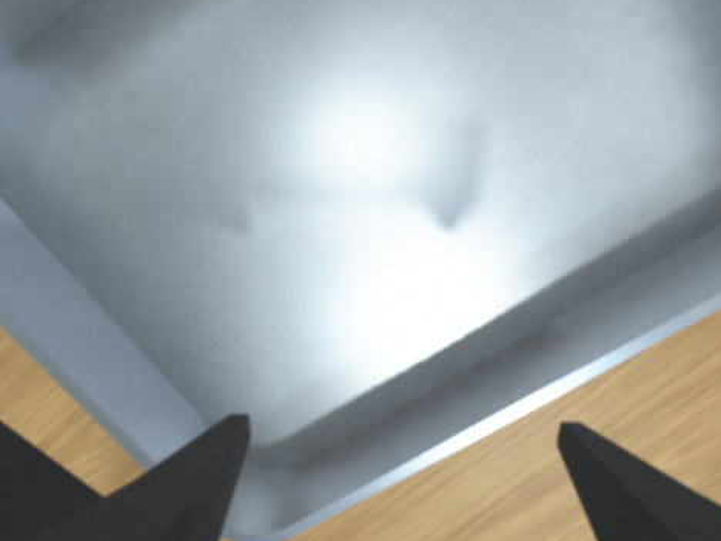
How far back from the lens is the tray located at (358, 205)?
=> It's about 155 millimeters away.
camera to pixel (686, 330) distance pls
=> 172 millimeters or so.
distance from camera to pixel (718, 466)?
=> About 191 millimeters.
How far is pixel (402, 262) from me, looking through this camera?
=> It's roughly 161 millimeters from the lens.
